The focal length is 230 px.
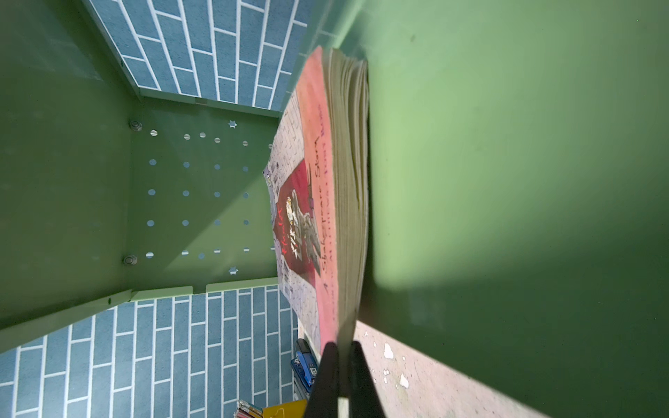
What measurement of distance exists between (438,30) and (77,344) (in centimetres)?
89.7

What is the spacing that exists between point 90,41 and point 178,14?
0.278 m

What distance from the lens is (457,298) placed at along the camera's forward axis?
2.37 inches

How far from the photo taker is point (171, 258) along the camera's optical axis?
24.4 cm

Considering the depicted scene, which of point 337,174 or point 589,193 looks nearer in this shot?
point 589,193

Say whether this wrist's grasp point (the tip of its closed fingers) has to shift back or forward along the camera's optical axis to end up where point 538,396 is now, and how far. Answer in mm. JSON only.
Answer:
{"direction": "back", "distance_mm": 48}

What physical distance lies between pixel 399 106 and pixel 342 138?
0.081 feet

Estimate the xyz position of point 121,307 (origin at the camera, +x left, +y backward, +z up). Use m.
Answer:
(0.568, -0.613, -0.214)

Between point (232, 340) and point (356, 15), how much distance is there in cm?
81.2

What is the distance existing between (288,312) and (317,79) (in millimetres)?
789

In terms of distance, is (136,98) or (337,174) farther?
(136,98)

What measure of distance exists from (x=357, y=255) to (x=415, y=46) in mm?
66

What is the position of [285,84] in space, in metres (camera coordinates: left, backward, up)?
(0.126, -0.550, 0.293)

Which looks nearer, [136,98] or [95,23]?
[95,23]

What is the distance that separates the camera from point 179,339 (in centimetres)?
65.6

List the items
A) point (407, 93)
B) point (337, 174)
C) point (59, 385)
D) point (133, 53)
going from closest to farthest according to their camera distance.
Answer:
point (407, 93) < point (337, 174) < point (133, 53) < point (59, 385)

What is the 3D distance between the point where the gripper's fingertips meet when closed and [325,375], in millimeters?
21

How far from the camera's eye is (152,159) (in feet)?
0.816

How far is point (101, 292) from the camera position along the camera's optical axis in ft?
0.623

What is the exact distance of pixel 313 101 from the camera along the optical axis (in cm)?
9.8

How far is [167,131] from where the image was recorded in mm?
257

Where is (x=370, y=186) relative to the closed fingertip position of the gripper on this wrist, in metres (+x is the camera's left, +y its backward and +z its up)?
(-0.013, -0.001, 0.063)

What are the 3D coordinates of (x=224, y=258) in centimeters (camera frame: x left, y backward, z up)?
(12.8, -26.4, -4.1)

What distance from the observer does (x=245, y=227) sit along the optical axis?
10.90 inches

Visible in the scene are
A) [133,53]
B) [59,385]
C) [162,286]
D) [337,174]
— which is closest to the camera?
[337,174]

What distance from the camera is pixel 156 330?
0.637 m

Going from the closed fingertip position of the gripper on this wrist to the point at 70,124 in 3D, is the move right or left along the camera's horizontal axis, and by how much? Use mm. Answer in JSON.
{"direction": "left", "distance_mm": 185}
